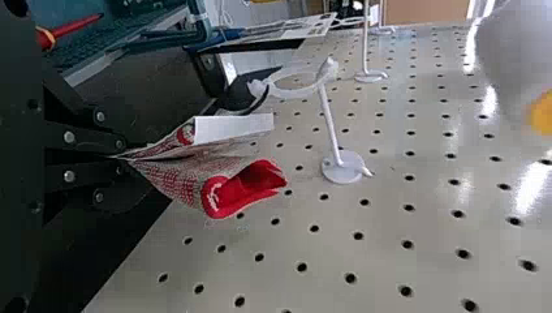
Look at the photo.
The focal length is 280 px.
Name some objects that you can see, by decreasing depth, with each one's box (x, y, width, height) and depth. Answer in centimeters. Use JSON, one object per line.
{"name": "white plastic stand", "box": [368, 0, 28, 35], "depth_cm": 46.8}
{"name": "white plastic stand", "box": [354, 0, 34, 83], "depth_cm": 34.7}
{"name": "white plastic stand", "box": [247, 57, 127, 127], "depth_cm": 22.8}

